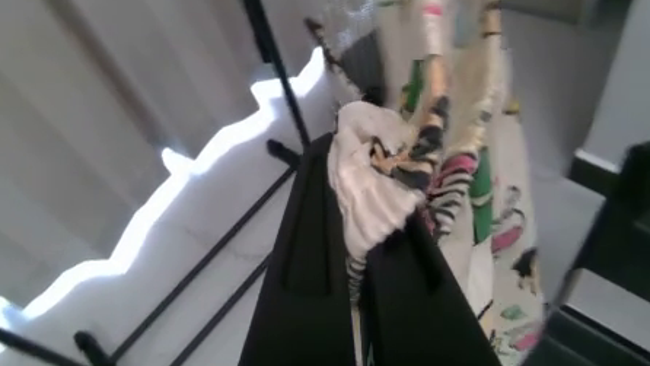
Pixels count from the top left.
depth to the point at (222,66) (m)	1.3
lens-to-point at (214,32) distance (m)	1.3
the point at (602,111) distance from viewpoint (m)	1.0
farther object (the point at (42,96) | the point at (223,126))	point at (223,126)
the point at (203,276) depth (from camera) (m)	1.2
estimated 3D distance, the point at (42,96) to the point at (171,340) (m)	0.6
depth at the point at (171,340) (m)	1.1
